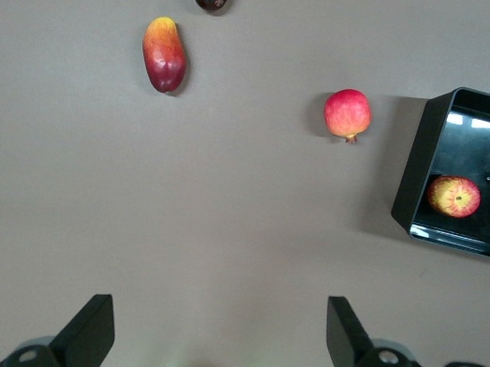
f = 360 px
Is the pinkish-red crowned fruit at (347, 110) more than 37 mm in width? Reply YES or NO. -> YES
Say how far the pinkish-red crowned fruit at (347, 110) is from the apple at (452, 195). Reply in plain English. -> approx 225 mm
